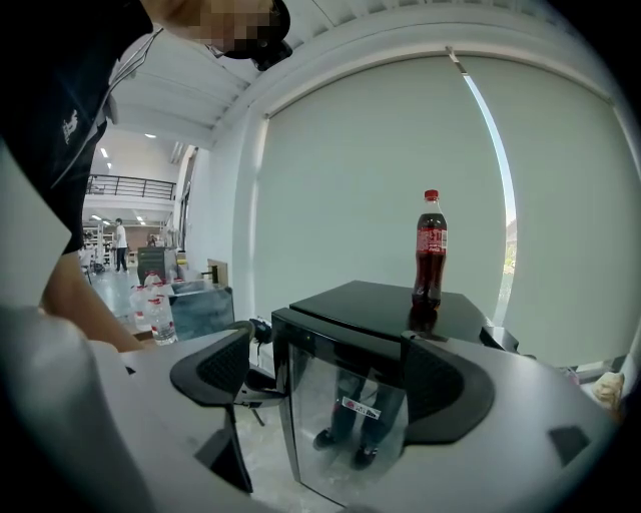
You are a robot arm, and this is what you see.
Q1. Between pixel (x=212, y=288) and pixel (x=329, y=382), which is at greater depth? Return JSON.
A1. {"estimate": "pixel (x=212, y=288)"}

Q2. Depth reading at pixel (x=281, y=262) in meters? Return JSON.
A2. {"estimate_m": 1.089}

Q3. As seen in the photo, which lies farther from the camera: pixel (x=389, y=307) or pixel (x=351, y=146)? Return JSON.
A3. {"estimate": "pixel (x=351, y=146)"}

Q4. Distance of pixel (x=275, y=163) from the lens in meters? Return JSON.
A4. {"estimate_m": 1.098}

